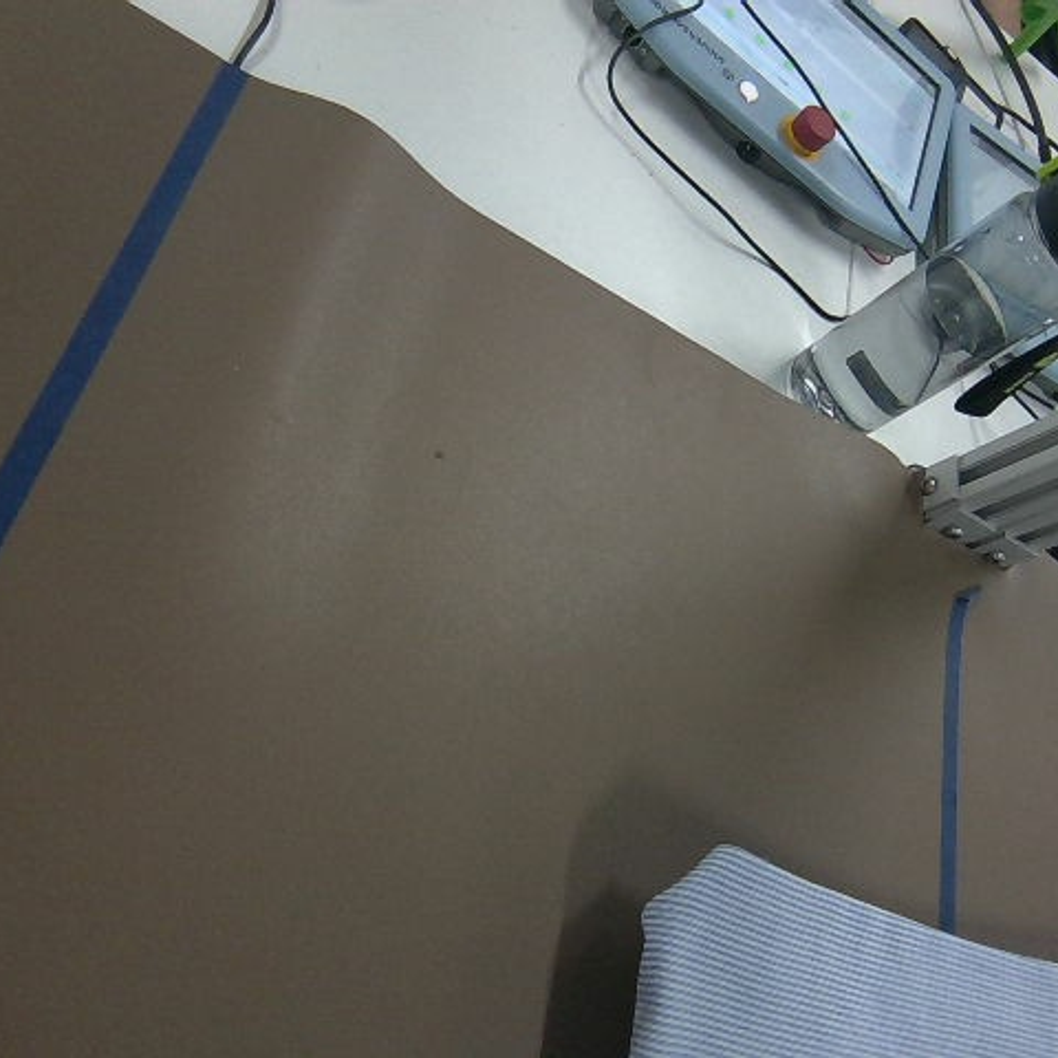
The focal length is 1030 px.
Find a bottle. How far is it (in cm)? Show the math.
Pixel: (1034, 263)
Edges: (955, 243), (1027, 338)
Apparent size = sqrt((1027 - 955)^2 + (338 - 243)^2) = 119 px
Actual size: about 6.6 cm
Depth = focal length * actual size / apparent size = 1030 * 6.6 / 119 = 57.1 cm
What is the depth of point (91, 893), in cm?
27.4
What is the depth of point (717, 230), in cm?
67.9
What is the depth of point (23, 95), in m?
0.337
